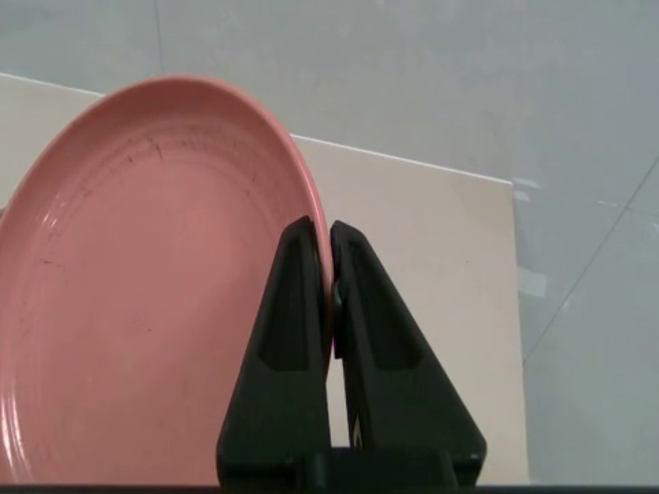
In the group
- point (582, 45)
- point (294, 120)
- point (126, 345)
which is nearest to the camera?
point (126, 345)

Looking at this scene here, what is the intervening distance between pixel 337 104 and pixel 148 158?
56.6 centimetres

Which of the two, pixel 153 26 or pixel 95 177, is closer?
pixel 95 177

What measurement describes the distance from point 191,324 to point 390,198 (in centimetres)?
46.7

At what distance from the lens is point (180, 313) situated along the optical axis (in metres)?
0.17

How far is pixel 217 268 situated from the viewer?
16.8 cm

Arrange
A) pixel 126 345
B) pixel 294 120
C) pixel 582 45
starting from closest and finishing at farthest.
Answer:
pixel 126 345 → pixel 582 45 → pixel 294 120

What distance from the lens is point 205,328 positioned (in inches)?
6.41

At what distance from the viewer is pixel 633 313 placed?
0.83 metres

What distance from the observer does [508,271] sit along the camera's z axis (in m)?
0.52

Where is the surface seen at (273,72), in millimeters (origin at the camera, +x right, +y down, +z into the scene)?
(-92, -280, 706)

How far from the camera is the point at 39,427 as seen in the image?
17.2cm

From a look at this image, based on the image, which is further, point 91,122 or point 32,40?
point 32,40

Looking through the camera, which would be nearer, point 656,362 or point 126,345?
point 126,345

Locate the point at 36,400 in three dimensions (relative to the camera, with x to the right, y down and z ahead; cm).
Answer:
(-12.4, 6.5, 17.7)

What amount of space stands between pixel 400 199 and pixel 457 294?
170mm

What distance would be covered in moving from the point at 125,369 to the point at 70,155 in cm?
10.3

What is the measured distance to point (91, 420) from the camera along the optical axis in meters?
0.17

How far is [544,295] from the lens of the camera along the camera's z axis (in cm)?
86.2

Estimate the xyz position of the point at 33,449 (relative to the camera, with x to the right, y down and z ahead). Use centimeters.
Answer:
(-11.9, 8.2, 16.8)

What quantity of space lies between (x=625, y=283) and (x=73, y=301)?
0.86 meters

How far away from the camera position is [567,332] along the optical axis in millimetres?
906

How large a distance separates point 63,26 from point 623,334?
1172mm
